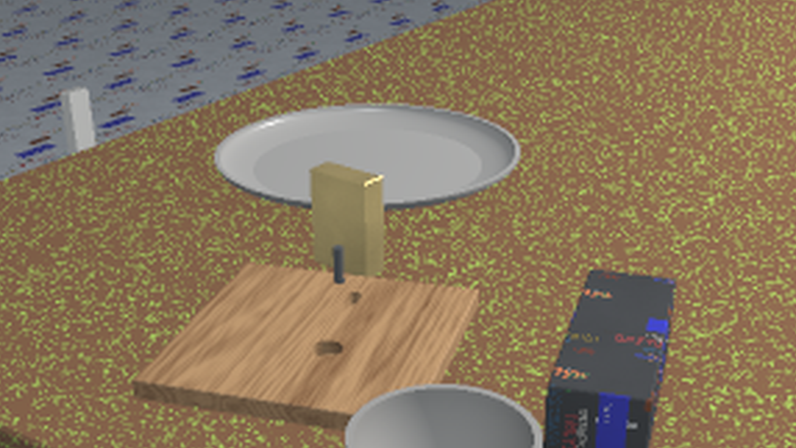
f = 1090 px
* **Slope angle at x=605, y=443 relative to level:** 90°
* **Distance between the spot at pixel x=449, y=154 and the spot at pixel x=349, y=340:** 13 in
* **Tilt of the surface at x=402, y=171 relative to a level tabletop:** 0°
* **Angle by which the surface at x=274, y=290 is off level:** 0°
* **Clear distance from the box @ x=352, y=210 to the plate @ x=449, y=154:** 2 in
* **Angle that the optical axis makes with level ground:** 23°
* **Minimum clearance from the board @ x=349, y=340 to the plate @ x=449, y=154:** 4 in
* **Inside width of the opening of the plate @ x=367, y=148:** 9 in
